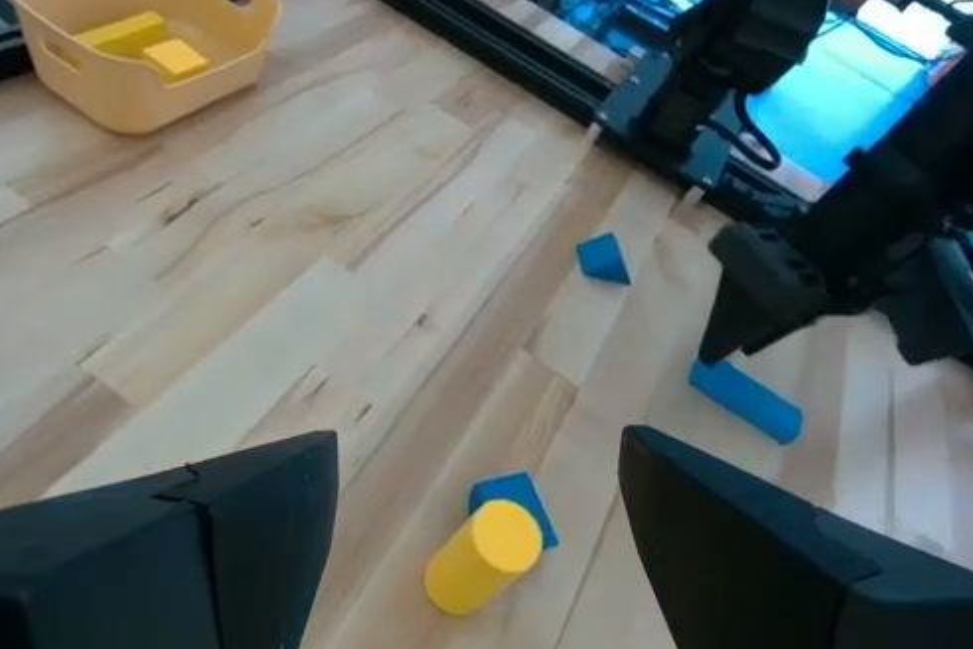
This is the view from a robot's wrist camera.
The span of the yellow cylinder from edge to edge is 27 millimeters.
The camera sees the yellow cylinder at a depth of 247 millimeters.
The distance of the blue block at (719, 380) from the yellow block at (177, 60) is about 412 millimeters.
